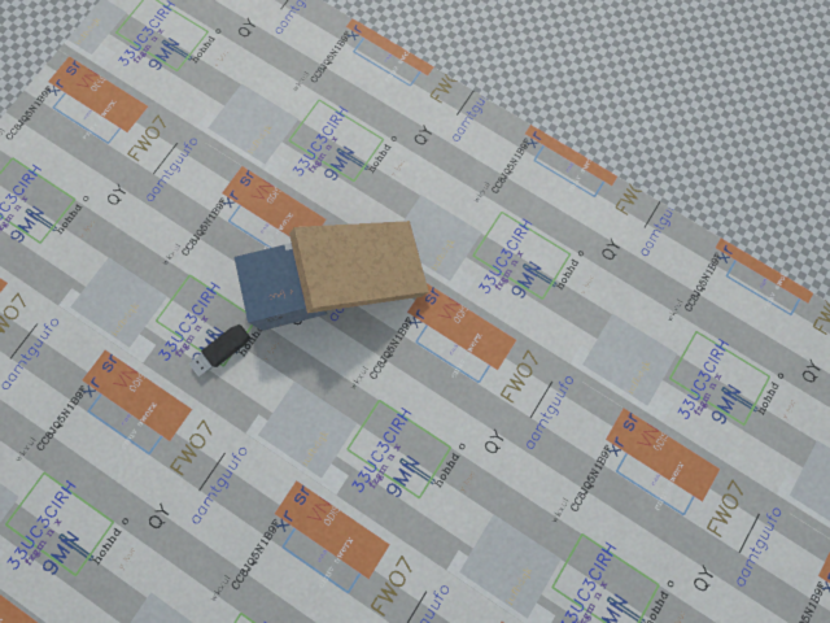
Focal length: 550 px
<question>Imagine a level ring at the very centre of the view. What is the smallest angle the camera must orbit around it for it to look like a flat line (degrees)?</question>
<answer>80 deg.</answer>
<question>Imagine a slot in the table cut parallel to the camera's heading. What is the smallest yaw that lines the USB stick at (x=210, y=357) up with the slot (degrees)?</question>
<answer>46 deg.</answer>
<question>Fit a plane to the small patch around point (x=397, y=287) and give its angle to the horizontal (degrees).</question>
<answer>30 deg.</answer>
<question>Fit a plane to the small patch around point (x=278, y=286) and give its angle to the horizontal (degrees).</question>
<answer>0 deg.</answer>
